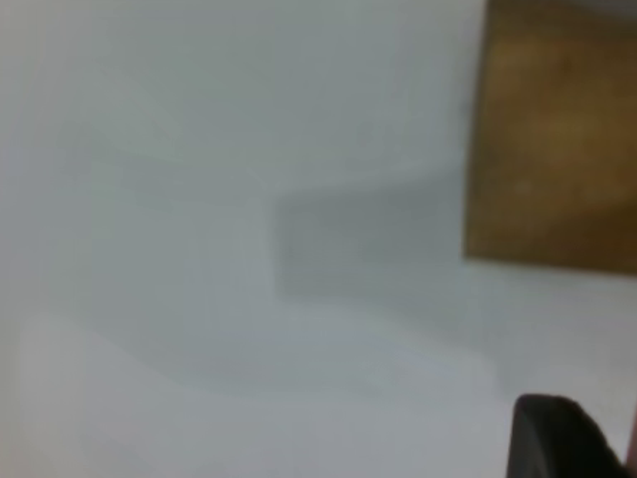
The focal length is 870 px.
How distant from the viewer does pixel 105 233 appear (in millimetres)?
170

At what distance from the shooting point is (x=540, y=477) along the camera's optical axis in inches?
4.10

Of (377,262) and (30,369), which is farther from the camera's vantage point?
(30,369)

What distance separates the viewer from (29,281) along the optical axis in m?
0.178

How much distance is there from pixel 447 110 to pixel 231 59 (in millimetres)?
38

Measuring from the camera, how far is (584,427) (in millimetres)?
114

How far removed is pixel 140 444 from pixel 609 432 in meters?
0.098

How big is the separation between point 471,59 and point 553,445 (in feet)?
0.209

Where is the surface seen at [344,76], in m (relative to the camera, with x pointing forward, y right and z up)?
(0.147, 0.004, 0.027)

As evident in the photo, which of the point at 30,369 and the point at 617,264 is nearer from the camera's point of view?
the point at 617,264

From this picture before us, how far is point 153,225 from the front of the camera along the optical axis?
0.167 meters

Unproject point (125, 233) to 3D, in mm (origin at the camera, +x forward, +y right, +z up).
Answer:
(169, -38, 1)

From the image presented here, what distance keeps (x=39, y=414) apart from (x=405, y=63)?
11.5cm

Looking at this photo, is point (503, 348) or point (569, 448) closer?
point (569, 448)

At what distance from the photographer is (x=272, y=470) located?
0.624 ft

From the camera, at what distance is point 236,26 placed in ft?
0.478

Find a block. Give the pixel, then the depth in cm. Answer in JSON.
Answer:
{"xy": [590, 130], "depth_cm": 11.3}

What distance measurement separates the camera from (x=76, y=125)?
0.159 m
